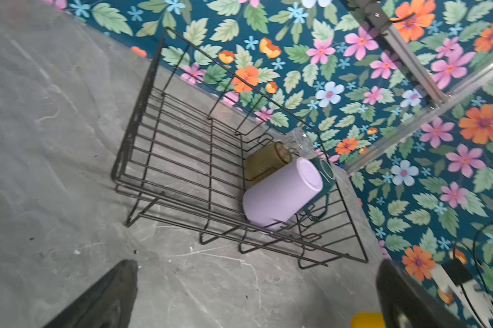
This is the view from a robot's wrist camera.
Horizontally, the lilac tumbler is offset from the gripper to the right.
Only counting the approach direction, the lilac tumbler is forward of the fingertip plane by 0.252 m.
